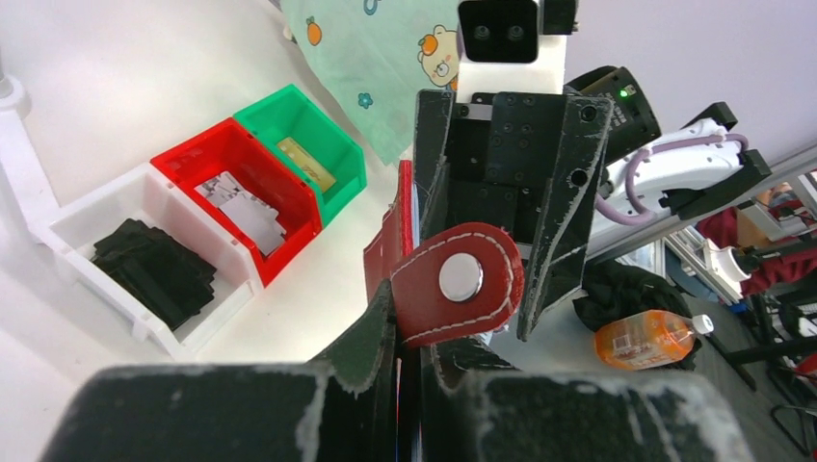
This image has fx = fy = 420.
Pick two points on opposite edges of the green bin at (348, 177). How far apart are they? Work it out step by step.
True size ~ 18.1 cm
Opposite edges: (268, 96), (351, 198)
Size in the image = sqrt((351 - 268)**2 + (198 - 96)**2) = 132 px
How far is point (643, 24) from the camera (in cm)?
63.6
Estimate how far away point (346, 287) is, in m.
0.590
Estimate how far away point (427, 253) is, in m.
0.097
